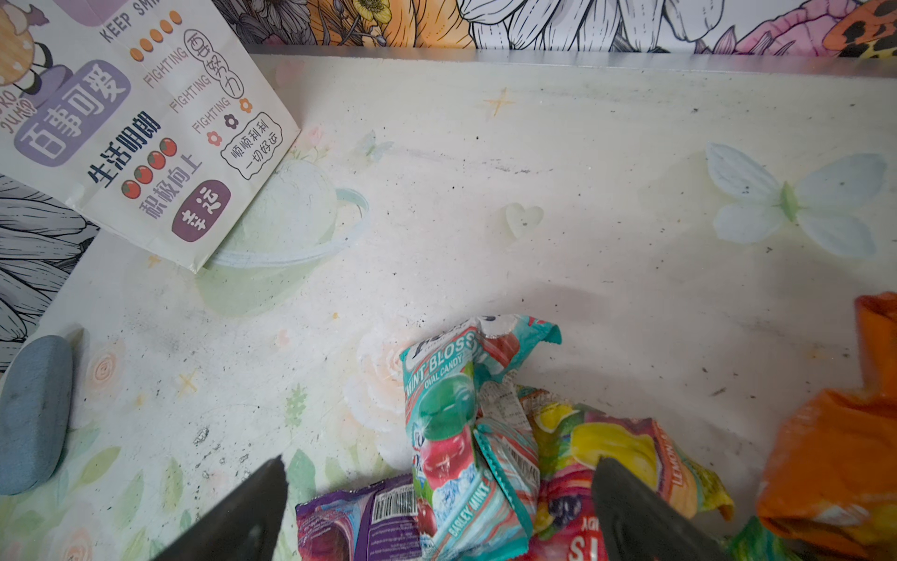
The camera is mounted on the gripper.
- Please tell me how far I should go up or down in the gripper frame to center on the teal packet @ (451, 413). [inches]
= 1.7 down
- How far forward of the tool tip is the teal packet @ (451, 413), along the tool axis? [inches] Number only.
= 2.6
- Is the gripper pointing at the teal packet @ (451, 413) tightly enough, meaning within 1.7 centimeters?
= no
